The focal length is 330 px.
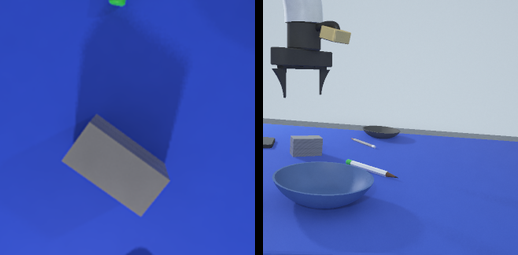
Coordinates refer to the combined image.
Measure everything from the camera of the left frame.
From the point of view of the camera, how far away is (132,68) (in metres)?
0.230

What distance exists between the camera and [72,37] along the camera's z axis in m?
0.227

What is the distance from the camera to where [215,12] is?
8.76 inches

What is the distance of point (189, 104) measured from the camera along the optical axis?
0.233m

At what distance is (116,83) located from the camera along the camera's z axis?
232mm

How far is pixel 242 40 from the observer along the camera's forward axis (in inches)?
8.86

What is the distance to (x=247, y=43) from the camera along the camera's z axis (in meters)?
0.225

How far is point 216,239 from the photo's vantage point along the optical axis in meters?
0.251
